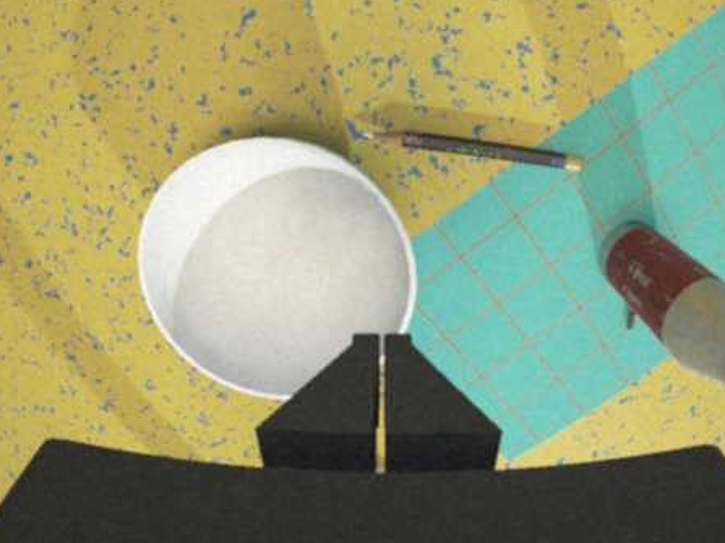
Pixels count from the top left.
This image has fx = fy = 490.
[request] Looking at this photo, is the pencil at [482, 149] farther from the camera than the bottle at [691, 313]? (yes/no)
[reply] Yes.
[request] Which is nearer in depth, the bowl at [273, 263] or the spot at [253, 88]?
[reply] The spot at [253, 88].
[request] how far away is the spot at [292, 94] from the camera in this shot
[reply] 28.8 cm.
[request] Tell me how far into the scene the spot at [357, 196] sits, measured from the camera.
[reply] 29.1 cm.
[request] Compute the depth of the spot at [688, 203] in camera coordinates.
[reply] 30.2 cm.
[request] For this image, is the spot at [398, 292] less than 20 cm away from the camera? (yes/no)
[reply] No.
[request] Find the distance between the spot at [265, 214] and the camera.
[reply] 31.6 cm.
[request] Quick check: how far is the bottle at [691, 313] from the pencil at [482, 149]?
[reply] 15.5 cm.
